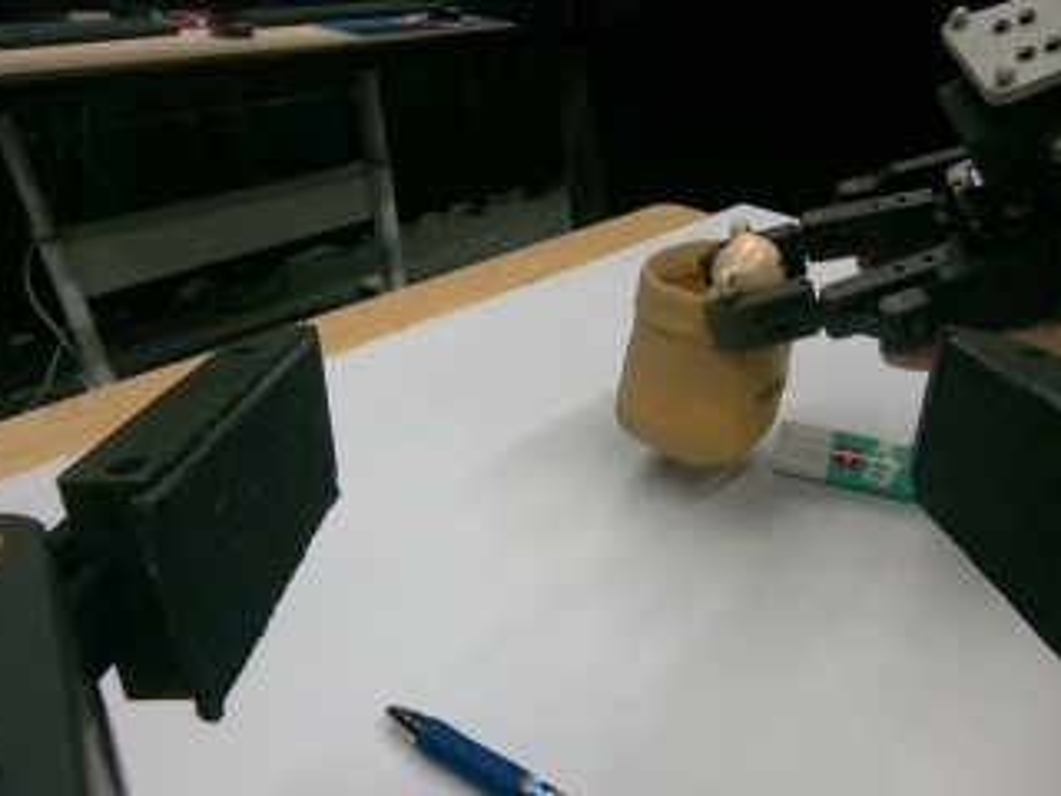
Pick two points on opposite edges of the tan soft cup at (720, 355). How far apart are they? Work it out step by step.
Actual size ≈ 6.8 cm
Opposite edges: (631, 339), (784, 368)
Size in pixels = √((784 − 631)² + (368 − 339)²) = 156 px
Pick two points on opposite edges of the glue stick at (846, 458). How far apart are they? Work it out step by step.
Actual size ≈ 2.5 cm
Opposite edges: (840, 485), (852, 434)
Size in pixels = √((852 − 840)² + (485 − 434)²) = 52 px
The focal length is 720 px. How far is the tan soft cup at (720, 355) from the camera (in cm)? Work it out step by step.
Distance from the camera = focal length × actual size / size in pixels = 720 × 6.8 / 156 = 31.4 cm
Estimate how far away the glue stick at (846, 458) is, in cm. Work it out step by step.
Distance from the camera = focal length × actual size / size in pixels = 720 × 2.5 / 52 = 34.6 cm
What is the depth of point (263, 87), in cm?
193.6
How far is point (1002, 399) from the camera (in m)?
0.086
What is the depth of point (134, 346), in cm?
177.5
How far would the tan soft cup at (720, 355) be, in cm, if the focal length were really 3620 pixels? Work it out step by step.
Distance from the camera = focal length × actual size / size in pixels = 3620 × 6.8 / 156 = 157.8 cm
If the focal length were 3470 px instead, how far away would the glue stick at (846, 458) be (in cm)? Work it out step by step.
Distance from the camera = focal length × actual size / size in pixels = 3470 × 2.5 / 52 = 166.8 cm
